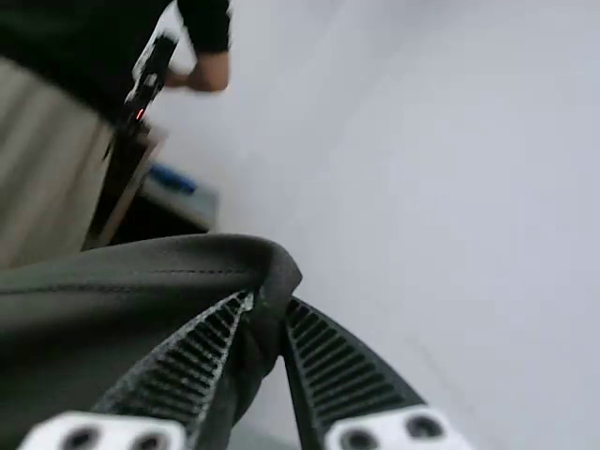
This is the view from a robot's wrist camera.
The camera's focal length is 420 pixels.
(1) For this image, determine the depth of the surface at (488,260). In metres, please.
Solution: 0.690 metres
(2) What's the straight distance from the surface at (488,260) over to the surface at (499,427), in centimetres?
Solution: 24.5 centimetres
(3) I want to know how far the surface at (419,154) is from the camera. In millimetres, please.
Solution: 892 millimetres
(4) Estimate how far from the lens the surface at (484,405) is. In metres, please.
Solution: 0.605 metres
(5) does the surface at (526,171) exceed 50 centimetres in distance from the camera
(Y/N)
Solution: Y
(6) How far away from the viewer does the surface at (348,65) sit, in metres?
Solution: 1.224 metres
